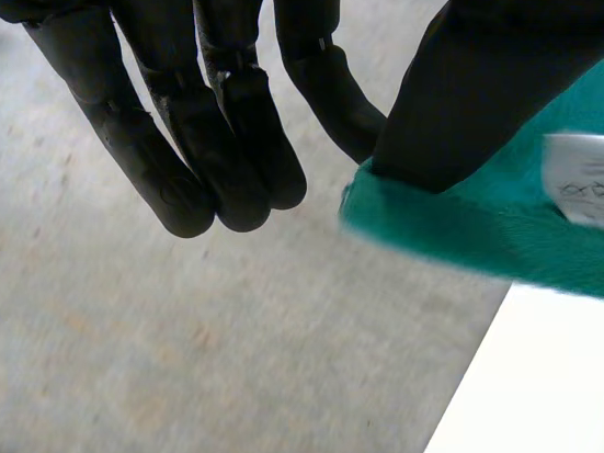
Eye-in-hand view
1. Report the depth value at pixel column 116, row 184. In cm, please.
75.6
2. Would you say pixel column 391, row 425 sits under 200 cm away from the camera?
Yes.
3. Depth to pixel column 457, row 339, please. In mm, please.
764
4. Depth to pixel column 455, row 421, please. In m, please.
0.678
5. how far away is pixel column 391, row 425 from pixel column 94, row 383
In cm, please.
48.8
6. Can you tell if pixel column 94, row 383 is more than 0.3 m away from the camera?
Yes.
